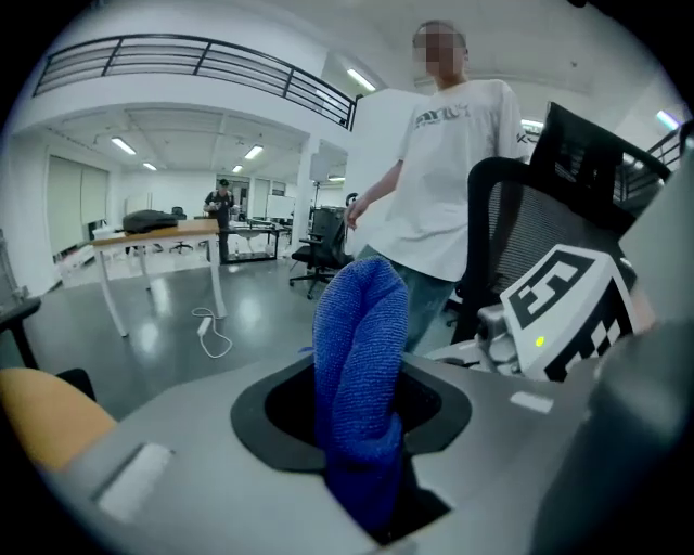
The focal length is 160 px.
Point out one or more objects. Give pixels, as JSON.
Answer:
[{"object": "black mesh-backed office chair", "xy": [542, 207]}, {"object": "folded roll", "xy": [360, 370]}, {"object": "white T-shirt", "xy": [455, 164]}]

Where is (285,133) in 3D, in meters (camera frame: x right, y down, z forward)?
(-1.188, -2.585, 2.379)

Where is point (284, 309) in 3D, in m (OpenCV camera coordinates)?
(-0.635, 0.363, 1.512)

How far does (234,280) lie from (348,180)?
9.312 feet

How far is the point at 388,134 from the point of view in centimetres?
238.5

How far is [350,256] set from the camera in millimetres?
3227

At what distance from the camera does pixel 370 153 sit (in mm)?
2721

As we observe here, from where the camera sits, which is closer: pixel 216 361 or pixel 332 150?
pixel 216 361

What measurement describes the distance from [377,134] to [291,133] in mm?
1612

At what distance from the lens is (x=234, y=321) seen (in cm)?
118.9

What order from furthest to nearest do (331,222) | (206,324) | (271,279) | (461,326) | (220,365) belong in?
(331,222) → (271,279) → (206,324) → (220,365) → (461,326)

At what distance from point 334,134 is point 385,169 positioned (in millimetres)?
1291

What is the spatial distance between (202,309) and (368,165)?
337.7 centimetres

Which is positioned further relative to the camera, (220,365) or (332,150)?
(332,150)

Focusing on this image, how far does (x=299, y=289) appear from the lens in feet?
6.353

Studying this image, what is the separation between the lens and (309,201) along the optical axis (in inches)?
110.92

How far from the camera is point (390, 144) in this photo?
240.3cm

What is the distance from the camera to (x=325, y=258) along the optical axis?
1724 millimetres
